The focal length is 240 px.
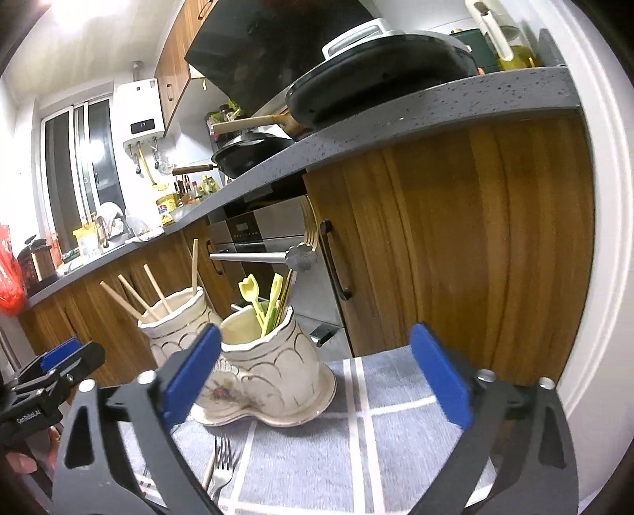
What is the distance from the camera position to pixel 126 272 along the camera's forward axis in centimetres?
99.9

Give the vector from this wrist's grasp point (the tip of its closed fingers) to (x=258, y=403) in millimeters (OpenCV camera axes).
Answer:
(-53, 97, 65)

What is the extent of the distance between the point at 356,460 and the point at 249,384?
0.387 ft

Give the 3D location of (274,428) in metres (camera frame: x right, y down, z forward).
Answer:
(-0.044, 0.184, 0.218)

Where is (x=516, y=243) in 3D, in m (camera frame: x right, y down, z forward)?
(0.234, -0.020, 0.210)

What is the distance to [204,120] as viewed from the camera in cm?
151.1

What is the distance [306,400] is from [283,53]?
3.865 feet

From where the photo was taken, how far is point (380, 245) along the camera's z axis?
36.3 centimetres

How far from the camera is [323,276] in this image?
0.494 metres

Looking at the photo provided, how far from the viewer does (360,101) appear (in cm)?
25.8

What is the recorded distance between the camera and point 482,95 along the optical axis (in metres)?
0.154

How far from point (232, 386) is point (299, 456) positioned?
3.74 inches

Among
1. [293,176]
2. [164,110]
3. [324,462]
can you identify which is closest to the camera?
[324,462]

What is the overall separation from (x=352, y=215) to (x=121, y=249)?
47.32 inches

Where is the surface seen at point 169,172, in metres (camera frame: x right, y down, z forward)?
(-1.125, -0.683, 1.569)

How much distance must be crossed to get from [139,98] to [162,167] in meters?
0.646

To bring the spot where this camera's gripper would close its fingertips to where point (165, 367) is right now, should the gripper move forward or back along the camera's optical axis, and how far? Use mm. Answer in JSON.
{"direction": "back", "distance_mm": 57}

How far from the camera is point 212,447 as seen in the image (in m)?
0.197

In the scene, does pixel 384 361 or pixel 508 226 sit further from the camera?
pixel 384 361

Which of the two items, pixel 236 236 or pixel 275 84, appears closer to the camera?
pixel 236 236

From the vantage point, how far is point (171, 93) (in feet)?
3.709

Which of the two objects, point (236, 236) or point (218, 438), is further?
point (236, 236)

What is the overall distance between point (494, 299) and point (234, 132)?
63.37 inches

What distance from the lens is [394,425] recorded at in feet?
0.599

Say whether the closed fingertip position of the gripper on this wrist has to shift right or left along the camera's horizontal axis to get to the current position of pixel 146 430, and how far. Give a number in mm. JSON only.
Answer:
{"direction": "left", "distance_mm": 46}

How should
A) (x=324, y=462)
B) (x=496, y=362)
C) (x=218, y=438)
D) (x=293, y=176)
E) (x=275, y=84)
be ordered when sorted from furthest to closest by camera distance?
(x=275, y=84)
(x=293, y=176)
(x=496, y=362)
(x=218, y=438)
(x=324, y=462)

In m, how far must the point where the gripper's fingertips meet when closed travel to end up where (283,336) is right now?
0.075
